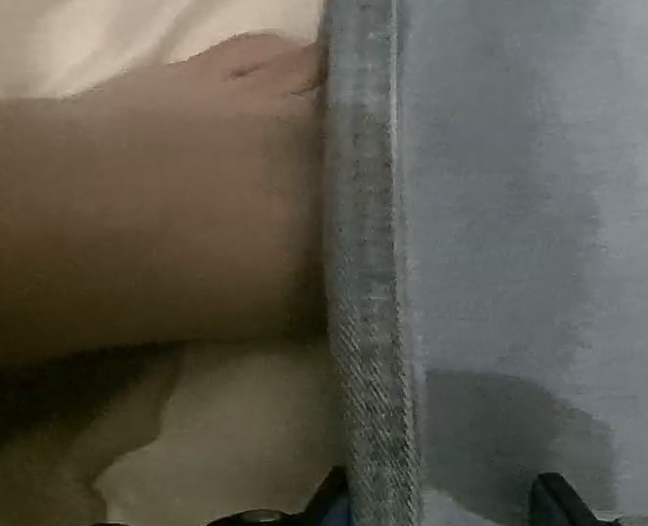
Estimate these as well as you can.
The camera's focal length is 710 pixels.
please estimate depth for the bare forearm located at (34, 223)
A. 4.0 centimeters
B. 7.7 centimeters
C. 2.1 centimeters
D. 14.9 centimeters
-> D
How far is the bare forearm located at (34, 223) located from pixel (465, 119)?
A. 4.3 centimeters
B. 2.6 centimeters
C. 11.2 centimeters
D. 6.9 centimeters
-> C
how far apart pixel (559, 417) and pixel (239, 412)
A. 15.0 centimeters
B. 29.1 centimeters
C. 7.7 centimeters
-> C
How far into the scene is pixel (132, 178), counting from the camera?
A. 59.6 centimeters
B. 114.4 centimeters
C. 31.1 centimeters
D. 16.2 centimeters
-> D
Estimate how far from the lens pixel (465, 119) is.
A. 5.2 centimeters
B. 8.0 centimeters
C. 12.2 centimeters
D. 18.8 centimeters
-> D
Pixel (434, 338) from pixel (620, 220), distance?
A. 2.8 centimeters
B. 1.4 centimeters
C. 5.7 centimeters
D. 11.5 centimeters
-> C
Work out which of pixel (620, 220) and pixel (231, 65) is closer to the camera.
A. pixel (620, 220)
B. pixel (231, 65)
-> A
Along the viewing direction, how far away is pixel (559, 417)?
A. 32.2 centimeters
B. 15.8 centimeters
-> B
